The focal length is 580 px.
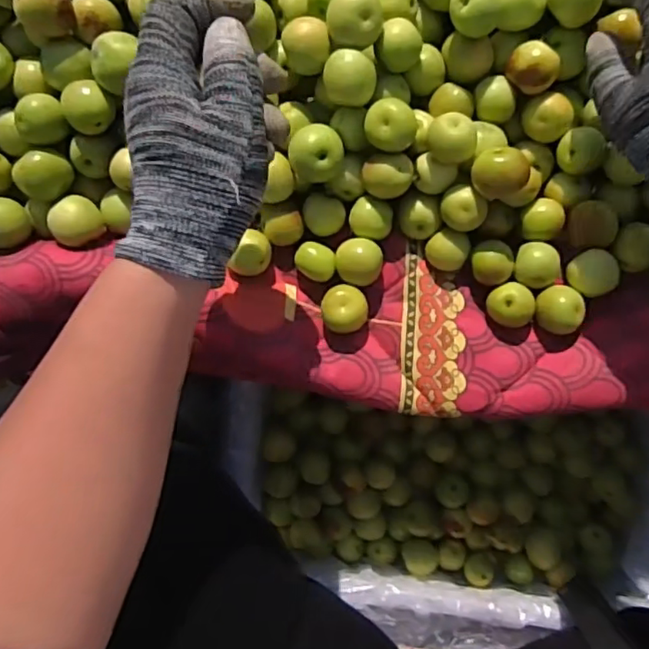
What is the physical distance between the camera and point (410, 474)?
1.952 ft

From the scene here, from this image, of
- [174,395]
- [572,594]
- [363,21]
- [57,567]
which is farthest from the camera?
[572,594]

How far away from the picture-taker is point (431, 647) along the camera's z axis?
0.572 metres

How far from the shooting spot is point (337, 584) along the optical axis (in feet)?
1.834

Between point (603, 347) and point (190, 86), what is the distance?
1.018 ft

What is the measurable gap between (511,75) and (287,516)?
1.466 ft

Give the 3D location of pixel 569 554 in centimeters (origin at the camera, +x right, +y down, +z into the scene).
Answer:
(25.6, 23.9, 60.5)

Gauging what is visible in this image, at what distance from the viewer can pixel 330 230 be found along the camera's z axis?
1.337 feet

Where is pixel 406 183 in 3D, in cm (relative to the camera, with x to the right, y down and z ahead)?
(5.5, -9.4, 38.2)

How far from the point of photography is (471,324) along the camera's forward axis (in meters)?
0.408

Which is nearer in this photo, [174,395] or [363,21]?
[174,395]

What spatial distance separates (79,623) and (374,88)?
0.331m

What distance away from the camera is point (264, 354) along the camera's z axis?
15.77 inches

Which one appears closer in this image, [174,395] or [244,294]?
[174,395]

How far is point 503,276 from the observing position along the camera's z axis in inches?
15.47

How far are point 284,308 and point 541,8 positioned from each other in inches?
10.27

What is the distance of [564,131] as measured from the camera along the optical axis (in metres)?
0.387

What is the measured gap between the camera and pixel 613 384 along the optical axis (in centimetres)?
38.4

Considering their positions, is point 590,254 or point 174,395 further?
point 590,254

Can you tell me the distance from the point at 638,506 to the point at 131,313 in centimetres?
53.5

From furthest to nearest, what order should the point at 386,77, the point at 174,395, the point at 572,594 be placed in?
the point at 572,594 → the point at 386,77 → the point at 174,395

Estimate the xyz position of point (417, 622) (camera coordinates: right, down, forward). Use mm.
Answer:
(87, 278, 550)

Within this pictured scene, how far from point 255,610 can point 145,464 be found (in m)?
0.155
